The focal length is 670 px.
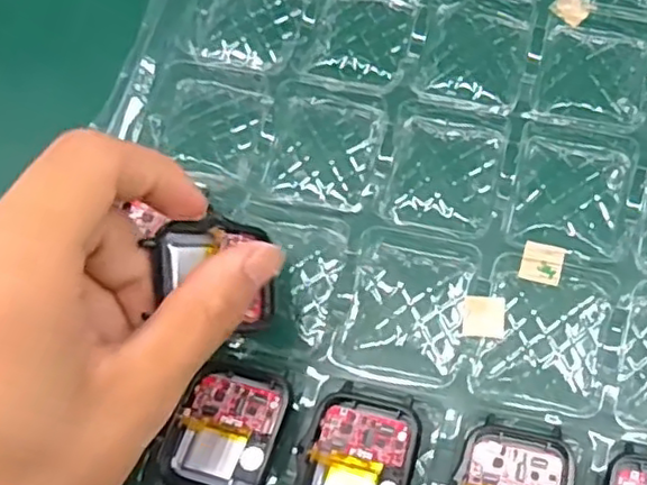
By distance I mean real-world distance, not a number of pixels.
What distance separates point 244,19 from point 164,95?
49mm

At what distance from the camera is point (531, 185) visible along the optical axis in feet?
0.821

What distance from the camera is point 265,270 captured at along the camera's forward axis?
22.0 centimetres

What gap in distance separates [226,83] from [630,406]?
0.688 feet

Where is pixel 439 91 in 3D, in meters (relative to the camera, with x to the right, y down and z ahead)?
(0.049, -0.062, 0.275)

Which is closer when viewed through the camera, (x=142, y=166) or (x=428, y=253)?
(x=142, y=166)

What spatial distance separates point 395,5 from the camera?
293mm

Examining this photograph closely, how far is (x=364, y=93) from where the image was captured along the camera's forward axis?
282mm

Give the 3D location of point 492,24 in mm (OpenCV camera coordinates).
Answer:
(73, -93, 281)

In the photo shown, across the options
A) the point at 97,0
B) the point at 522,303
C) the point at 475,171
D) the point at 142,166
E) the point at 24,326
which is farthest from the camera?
the point at 97,0

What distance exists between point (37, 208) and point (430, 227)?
131mm

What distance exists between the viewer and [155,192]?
21.4 centimetres

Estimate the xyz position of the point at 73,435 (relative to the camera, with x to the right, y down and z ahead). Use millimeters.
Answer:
(-61, 49, 185)

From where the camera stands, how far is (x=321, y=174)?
27.2cm

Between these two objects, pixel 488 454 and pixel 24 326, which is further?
pixel 488 454

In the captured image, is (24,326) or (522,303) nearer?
(24,326)

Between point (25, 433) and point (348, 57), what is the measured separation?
185 millimetres

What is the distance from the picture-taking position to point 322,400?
0.775 ft

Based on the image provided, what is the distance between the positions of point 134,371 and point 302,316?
0.240 feet

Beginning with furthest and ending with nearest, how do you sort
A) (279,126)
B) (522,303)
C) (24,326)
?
(279,126)
(522,303)
(24,326)

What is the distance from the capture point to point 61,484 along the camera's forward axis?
184mm

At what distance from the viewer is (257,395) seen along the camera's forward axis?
0.796ft

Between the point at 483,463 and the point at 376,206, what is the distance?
0.103m
